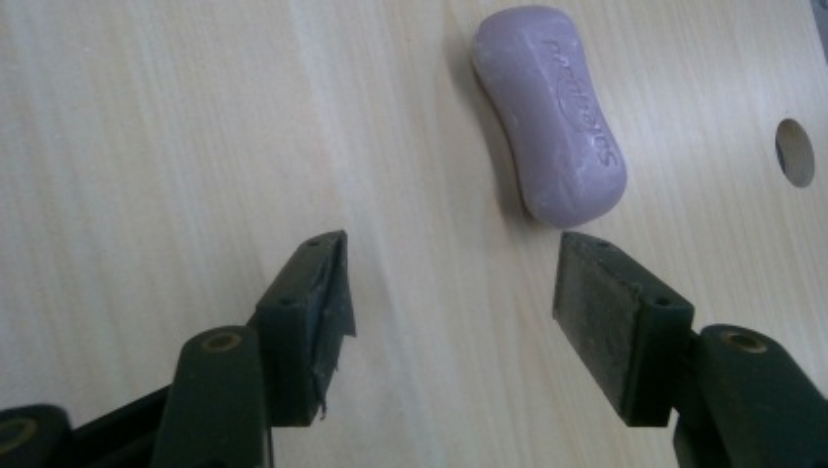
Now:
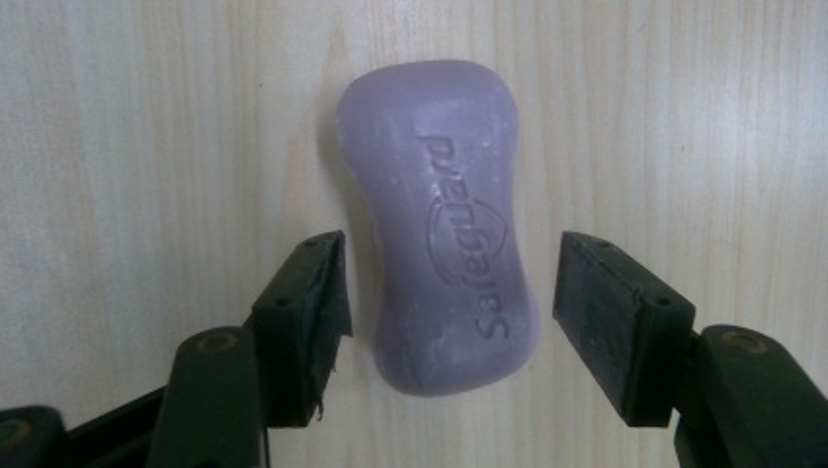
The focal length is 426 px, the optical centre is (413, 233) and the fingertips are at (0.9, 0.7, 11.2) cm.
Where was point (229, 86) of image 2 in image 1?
[391, 41]
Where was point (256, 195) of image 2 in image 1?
[421, 115]
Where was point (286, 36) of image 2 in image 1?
[417, 7]
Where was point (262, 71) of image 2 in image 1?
[408, 30]
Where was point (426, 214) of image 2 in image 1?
[555, 87]
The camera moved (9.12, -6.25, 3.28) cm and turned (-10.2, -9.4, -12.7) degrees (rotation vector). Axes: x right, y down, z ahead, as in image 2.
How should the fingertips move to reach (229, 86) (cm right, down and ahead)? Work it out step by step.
Match in image 1: (391, 41)
Lens distortion: small
Corrected for the turn = (391, 41) rotated by (10.2, 9.4, 12.7) degrees = (519, -54)
Parallax in x = 519 - 229 = 290 px
Pixels from centre = 519 - 413 = 106 px
Depth = (focal length * move right - pixels from centre * move ahead) / parallax = (426 * 9.12 - 106 * 3.28) / 290 = (3885.12 - 347.68) / 290 = 3537.44 / 290 = 12.2 cm
Right of the camera = (x - centre x) * depth / focal length = (229 - 413) * 12.2 / 426 = -5.3 cm
Down from the camera = (y - centre y) * depth / focal length = (86 - 233) * 12.2 / 426 = -4.2 cm
From the fingertips = (right, down, depth) - fingertips = (-5.3, -4.2, 12.2) - (0.9, 0.7, 11.2) = (-6.2, -4.9, 1.0) cm
Would closing now pinch that exact spot? no
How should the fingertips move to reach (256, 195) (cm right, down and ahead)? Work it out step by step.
Match in image 1: (421, 115)
Lens distortion: small
Corrected for the turn = (421, 115) rotated by (10.2, 9.4, 12.7) degrees = (532, 38)
Parallax in x = 532 - 256 = 276 px
Pixels from centre = 532 - 413 = 119 px
Depth = (focal length * move right - pixels from centre * move ahead) / parallax = (426 * 9.12 - 119 * 3.28) / 276 = (3885.12 - 390.32) / 276 = 3494.8 / 276 = 12.7 cm
Right of the camera = (x - centre x) * depth / focal length = (256 - 413) * 12.7 / 426 = -4.7 cm
Down from the camera = (y - centre y) * depth / focal length = (195 - 233) * 12.7 / 426 = -1.1 cm
From the fingertips = (right, down, depth) - fingertips = (-4.7, -1.1, 12.7) - (0.9, 0.7, 11.2) = (-5.6, -1.8, 1.5) cm
Would closing now pinch that exact spot? no
